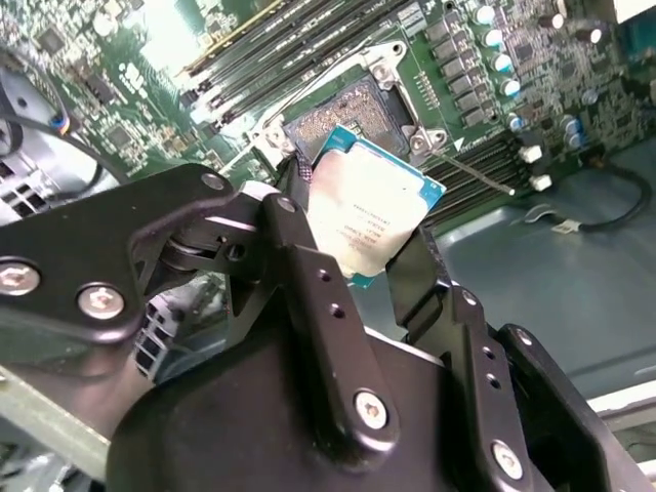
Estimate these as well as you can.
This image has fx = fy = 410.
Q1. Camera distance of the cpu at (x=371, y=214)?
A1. Around 151 millimeters.

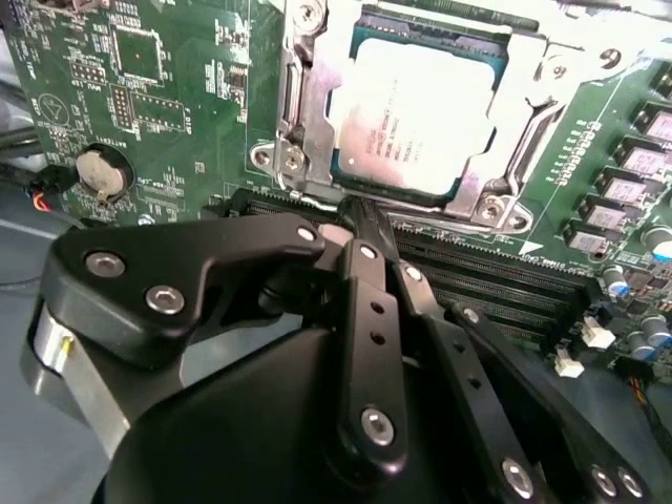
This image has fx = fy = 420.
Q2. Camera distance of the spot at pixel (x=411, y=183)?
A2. Around 138 millimeters.

